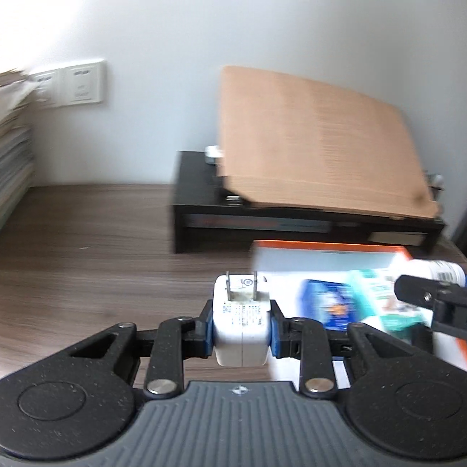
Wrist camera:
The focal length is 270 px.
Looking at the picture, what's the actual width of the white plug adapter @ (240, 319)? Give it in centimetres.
The width across the white plug adapter @ (240, 319) works out to 2.4 cm.
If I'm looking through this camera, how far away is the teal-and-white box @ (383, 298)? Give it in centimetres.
The camera is separated from the teal-and-white box @ (383, 298) by 28.5 cm.
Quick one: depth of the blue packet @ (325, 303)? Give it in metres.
The distance between the lens and the blue packet @ (325, 303) is 0.268 m.
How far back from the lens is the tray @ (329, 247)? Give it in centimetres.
The range from the camera to the tray @ (329, 247) is 33.1 cm.
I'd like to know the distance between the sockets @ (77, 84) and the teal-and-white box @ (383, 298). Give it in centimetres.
Taking depth into account, the sockets @ (77, 84) and the teal-and-white box @ (383, 298) are 58.1 cm apart.
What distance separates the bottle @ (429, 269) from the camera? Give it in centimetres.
The camera is separated from the bottle @ (429, 269) by 13.6 cm.
